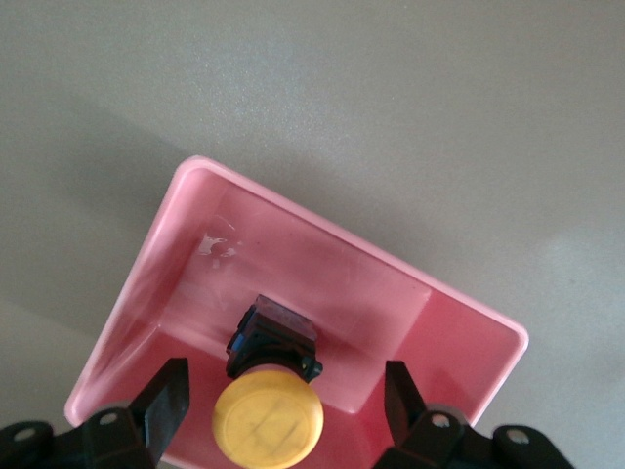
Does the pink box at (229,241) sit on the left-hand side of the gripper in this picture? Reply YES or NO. YES
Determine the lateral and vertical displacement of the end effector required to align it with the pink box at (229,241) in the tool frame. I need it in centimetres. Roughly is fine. left by 3 centimetres, up by 5 centimetres
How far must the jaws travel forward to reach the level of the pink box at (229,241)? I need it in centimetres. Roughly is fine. about 4 centimetres
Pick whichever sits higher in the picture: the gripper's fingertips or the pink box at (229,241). the pink box at (229,241)
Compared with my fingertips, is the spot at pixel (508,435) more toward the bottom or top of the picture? bottom
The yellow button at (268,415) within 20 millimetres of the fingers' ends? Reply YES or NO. NO
